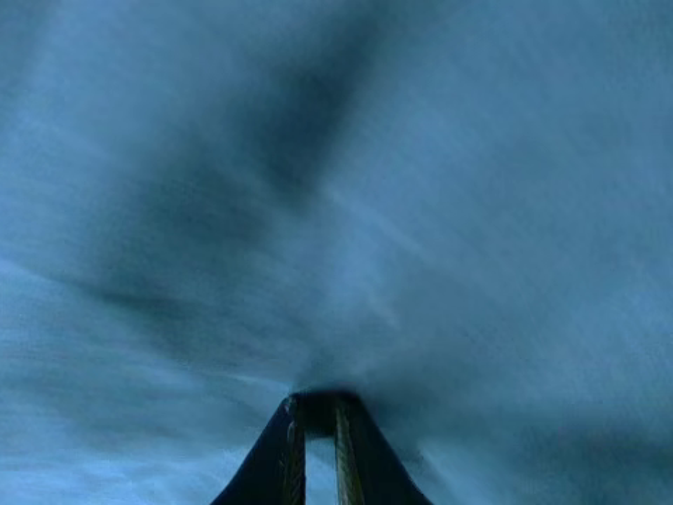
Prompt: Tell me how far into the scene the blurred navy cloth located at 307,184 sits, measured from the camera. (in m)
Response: Depth: 0.071 meters.

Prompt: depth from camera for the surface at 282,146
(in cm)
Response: 6.8 centimeters.

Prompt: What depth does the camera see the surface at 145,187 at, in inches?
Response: 2.9 inches, roughly.

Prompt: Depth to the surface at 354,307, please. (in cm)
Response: Around 8.0 centimeters.

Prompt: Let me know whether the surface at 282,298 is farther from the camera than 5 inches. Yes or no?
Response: No

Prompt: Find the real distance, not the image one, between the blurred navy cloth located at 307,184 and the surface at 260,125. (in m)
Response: They're about 0.011 meters apart.

